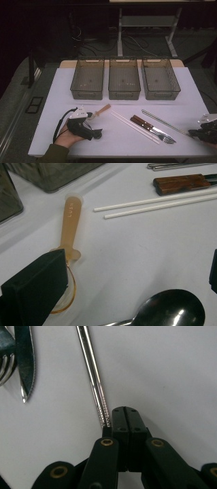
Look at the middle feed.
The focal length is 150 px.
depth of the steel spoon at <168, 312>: 10.9 cm
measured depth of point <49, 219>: 17.9 cm
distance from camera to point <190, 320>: 10.3 cm
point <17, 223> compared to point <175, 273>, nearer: point <175, 273>
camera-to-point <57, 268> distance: 7.8 cm
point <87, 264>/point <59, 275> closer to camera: point <59, 275>
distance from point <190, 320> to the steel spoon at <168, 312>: 1.6 cm
